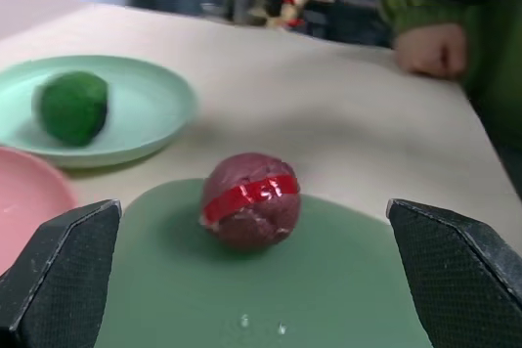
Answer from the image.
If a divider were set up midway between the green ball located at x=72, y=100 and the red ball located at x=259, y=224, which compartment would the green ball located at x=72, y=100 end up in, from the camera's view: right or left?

Left.

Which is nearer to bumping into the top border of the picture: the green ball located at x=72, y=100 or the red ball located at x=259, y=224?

The green ball.

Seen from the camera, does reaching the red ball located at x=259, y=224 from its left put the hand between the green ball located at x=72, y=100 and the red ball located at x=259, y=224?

Yes.

